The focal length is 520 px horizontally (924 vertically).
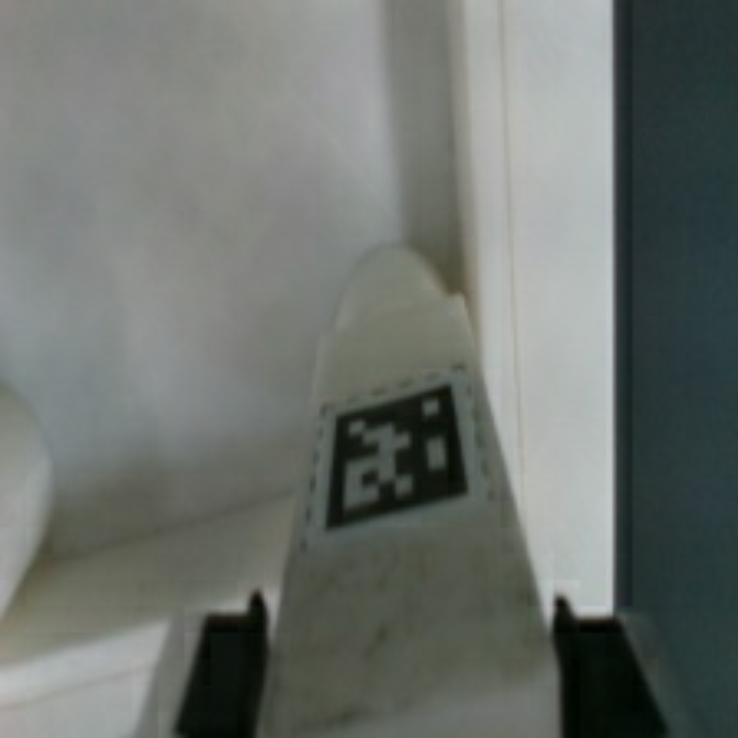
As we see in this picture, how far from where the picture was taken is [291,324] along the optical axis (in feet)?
0.453

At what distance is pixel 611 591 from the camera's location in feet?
0.418

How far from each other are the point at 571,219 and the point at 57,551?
14.7cm

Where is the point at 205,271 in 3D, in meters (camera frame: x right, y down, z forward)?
(-0.044, -0.013, 0.135)

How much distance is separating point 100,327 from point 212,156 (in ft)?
0.135

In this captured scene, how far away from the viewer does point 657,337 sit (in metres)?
0.142

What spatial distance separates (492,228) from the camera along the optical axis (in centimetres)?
10.7

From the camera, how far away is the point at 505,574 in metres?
0.064

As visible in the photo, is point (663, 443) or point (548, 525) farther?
point (663, 443)

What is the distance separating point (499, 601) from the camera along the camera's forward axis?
61 millimetres

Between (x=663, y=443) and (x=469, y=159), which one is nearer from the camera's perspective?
(x=469, y=159)

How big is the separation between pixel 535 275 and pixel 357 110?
1.89 inches

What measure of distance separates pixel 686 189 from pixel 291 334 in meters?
0.104

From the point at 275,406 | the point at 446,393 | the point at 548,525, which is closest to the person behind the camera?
the point at 446,393

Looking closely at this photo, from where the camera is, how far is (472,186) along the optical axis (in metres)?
0.105

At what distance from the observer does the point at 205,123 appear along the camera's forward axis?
12.7cm

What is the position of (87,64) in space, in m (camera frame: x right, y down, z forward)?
(-0.068, -0.040, 0.124)

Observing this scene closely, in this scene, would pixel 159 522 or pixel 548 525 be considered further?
pixel 159 522

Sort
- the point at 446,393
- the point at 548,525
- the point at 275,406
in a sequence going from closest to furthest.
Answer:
the point at 446,393 → the point at 548,525 → the point at 275,406

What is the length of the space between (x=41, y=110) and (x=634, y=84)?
0.472 ft

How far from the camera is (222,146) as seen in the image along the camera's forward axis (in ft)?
0.420

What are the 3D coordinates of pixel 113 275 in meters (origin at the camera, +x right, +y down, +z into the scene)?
(-0.067, -0.013, 0.135)
